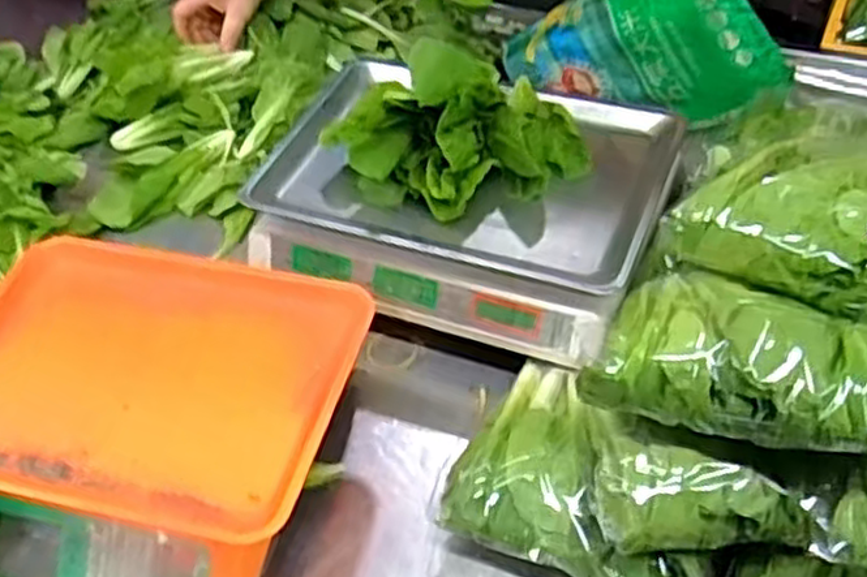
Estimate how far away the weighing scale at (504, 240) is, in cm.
80.9
